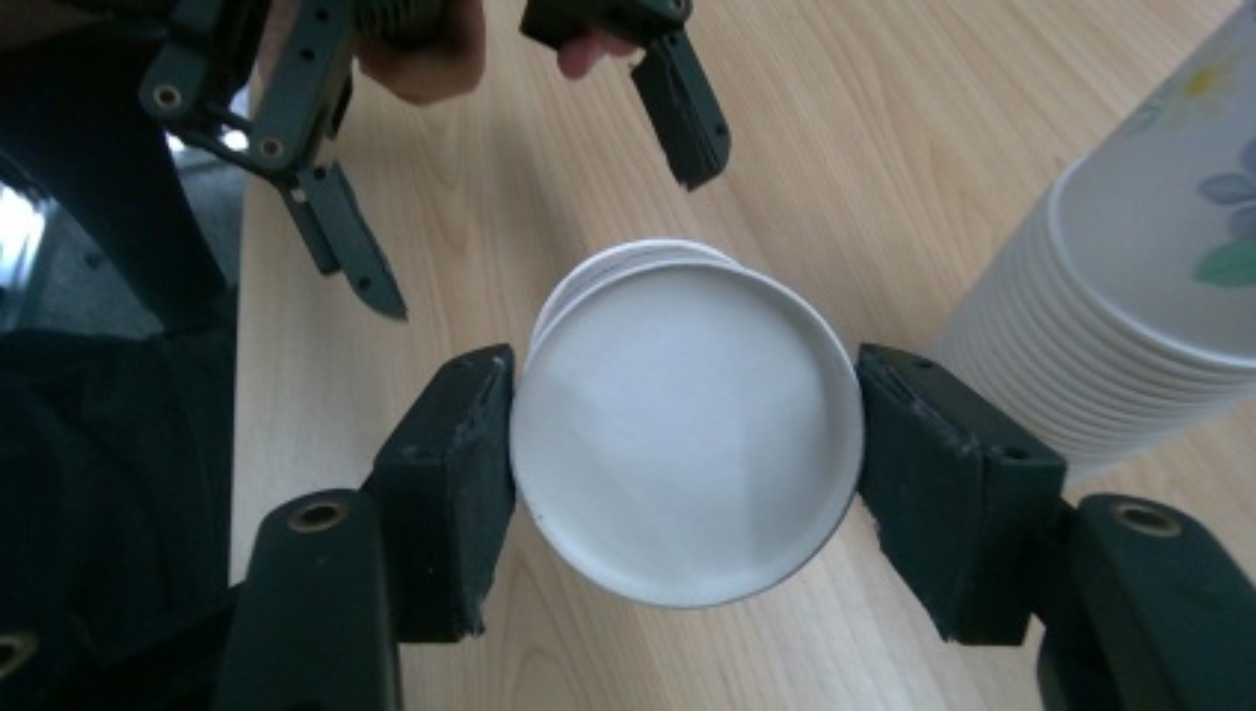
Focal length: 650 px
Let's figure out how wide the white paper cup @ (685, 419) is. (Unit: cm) Best guess: 5.0 cm.
